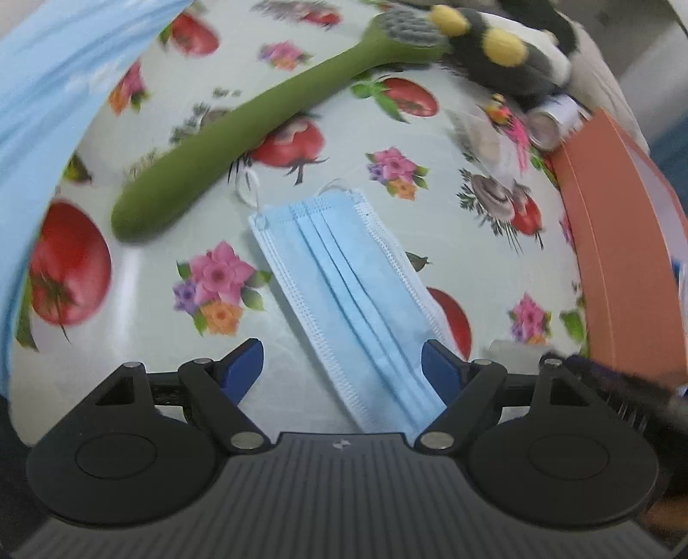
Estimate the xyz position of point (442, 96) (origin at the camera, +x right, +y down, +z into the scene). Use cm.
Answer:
(11.9, -20.8, 33.4)

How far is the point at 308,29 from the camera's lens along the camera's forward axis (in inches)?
12.32

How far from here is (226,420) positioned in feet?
0.219

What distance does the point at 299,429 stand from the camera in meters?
0.168

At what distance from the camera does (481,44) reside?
330 millimetres

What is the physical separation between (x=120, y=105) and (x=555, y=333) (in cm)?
40.7

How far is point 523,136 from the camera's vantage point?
347mm

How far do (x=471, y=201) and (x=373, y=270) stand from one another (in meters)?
0.135

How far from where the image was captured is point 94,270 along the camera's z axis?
146mm

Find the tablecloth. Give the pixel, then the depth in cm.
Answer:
[142,254], 17.3 cm

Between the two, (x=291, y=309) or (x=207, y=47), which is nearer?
(x=291, y=309)

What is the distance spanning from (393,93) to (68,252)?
326mm

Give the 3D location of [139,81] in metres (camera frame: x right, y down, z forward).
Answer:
(-0.157, -0.146, 0.179)

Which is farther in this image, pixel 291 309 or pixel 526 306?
pixel 526 306

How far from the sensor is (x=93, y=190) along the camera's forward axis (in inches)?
5.84

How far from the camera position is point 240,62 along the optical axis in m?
0.258

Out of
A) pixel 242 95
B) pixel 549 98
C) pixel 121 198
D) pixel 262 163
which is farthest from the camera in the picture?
pixel 549 98

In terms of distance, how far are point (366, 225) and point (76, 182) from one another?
196 millimetres
